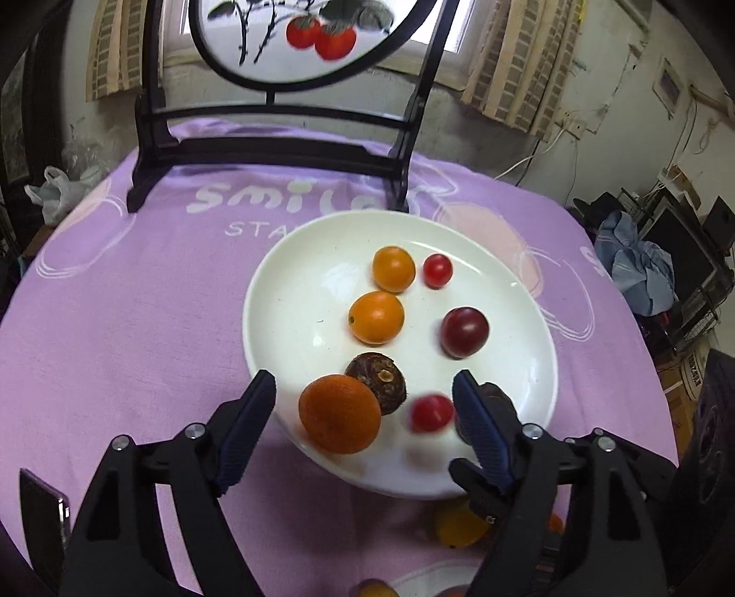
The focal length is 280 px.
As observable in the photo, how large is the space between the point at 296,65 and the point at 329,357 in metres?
0.296

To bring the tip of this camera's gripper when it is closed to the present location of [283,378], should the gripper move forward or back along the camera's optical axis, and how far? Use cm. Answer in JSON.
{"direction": "forward", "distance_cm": 4.0}

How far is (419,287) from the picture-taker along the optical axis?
0.853ft

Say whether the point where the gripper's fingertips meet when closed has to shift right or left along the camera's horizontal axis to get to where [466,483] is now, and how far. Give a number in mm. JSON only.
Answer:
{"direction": "right", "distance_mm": 48}

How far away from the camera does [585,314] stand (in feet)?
0.966

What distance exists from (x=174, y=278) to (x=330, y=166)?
22.6 cm

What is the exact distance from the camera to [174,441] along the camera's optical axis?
6.4 cm

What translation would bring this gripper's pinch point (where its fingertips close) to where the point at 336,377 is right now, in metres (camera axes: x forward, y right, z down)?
(0.006, -0.013, 0.002)

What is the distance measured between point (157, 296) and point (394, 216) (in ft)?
0.788

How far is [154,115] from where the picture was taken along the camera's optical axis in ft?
0.738

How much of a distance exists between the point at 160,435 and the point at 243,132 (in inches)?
17.10

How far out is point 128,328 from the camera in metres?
0.171

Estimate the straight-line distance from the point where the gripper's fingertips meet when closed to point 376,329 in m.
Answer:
0.062

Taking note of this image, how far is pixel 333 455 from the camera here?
0.134 metres

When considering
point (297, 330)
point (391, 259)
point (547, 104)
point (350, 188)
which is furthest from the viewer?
point (547, 104)

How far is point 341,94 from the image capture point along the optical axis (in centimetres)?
73.8

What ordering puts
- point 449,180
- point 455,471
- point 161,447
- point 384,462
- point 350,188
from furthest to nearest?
point 449,180 > point 350,188 > point 384,462 > point 455,471 > point 161,447

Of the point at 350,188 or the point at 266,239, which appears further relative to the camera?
the point at 350,188

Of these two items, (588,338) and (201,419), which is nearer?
(201,419)

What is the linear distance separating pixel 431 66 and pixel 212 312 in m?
0.332

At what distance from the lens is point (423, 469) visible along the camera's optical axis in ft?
0.502

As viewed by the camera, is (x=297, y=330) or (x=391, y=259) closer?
(x=297, y=330)

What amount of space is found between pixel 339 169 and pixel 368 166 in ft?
0.120

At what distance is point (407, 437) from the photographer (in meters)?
0.171

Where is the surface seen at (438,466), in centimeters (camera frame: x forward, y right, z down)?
(15.8, 4.9, 10.7)

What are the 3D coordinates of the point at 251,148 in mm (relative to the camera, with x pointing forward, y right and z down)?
(299, -141, -196)

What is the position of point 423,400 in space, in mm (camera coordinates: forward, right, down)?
(166, 38, 61)
